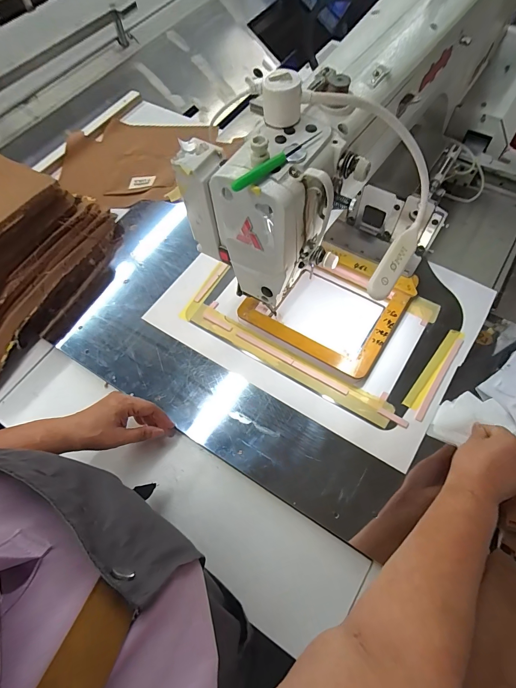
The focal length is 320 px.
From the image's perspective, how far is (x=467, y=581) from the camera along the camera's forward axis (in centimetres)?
24.7

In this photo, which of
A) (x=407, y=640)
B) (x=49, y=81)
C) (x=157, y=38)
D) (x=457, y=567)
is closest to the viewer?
(x=407, y=640)

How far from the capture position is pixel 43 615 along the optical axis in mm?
159

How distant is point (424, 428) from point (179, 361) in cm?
40.1

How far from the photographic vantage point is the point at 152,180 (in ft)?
2.631

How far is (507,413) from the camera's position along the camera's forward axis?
0.436 meters

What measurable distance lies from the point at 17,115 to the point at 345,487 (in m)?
1.271

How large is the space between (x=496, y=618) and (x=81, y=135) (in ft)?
3.979

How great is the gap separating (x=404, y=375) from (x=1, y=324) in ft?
2.191

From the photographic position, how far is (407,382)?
49.1cm

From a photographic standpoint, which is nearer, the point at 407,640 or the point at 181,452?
the point at 407,640

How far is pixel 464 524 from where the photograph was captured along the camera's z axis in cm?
28.4

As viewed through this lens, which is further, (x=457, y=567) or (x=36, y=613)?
(x=457, y=567)

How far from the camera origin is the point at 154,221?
2.427 ft

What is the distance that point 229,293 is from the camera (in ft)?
1.975

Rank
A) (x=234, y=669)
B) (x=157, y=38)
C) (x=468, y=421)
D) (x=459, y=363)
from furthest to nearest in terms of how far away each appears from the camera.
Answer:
(x=157, y=38) > (x=459, y=363) > (x=468, y=421) > (x=234, y=669)

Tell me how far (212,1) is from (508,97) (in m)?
1.185

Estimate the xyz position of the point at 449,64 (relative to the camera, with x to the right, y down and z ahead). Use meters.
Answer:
(0.300, -0.415, 0.555)

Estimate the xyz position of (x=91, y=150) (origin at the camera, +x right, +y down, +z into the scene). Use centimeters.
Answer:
(-39.6, -44.2, 86.8)

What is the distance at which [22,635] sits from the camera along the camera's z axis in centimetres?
14.8

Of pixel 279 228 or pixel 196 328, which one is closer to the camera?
pixel 279 228

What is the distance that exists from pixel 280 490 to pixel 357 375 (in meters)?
0.214

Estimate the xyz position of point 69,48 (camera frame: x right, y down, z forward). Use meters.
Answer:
(-0.536, -0.820, 1.090)
